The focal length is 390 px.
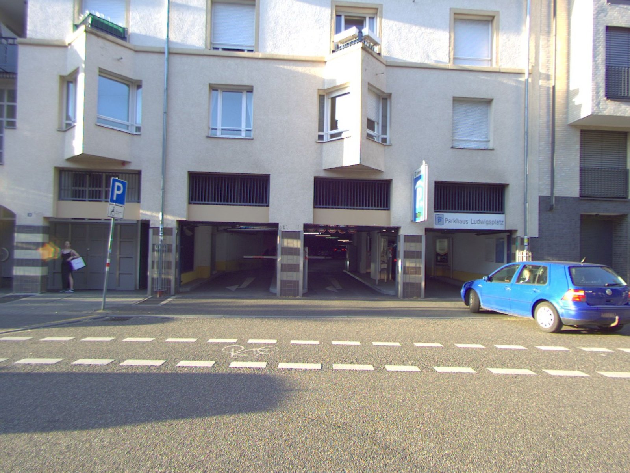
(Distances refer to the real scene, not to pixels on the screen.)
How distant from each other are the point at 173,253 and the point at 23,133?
5.67 m

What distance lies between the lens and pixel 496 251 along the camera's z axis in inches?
573

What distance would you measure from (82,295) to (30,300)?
1.27 meters

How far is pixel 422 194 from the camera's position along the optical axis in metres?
11.7

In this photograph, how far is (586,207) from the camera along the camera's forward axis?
13318mm

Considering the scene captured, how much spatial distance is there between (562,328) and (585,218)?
304 inches

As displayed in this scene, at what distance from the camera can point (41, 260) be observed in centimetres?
1195

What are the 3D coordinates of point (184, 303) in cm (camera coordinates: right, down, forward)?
(-353, 174, 1047)

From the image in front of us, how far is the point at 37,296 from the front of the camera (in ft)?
36.3

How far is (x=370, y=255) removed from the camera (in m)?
17.8

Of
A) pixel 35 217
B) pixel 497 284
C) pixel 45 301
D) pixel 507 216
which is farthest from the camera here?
pixel 507 216

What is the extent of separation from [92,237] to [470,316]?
12.2 meters

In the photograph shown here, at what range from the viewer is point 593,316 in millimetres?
7520

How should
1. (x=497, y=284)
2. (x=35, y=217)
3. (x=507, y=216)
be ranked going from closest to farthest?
(x=497, y=284) → (x=35, y=217) → (x=507, y=216)

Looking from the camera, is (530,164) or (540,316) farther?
(530,164)

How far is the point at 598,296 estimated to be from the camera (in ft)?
24.9

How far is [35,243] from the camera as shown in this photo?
1178 cm

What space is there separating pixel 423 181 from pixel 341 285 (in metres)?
5.41

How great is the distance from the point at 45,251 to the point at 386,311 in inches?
449

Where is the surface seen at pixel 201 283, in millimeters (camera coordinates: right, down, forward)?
(-4311, 1703, 14619)

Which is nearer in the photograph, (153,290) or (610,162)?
(153,290)

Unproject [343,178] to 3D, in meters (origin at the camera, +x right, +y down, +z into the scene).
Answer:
(0.95, -1.83, 12.86)

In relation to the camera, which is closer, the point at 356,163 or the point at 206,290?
the point at 356,163
